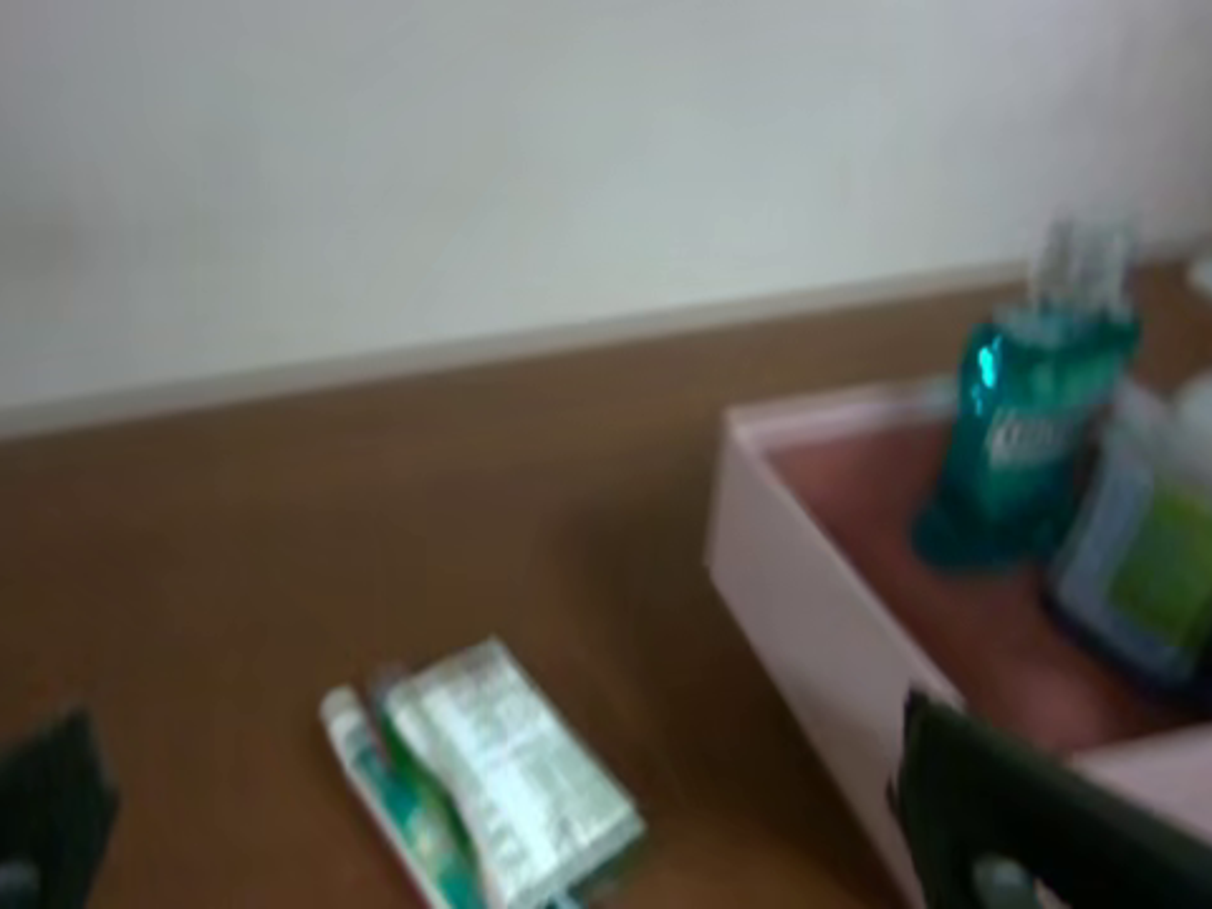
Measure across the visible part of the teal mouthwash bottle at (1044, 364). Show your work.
Real size ≈ 16.8 cm
Opposite edges: (968, 567), (1096, 227)
Size in pixels = √((1096 - 968)² + (567 - 227)²) = 363 px
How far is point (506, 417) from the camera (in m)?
0.56
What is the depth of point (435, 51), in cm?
52.5
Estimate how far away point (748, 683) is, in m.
0.36
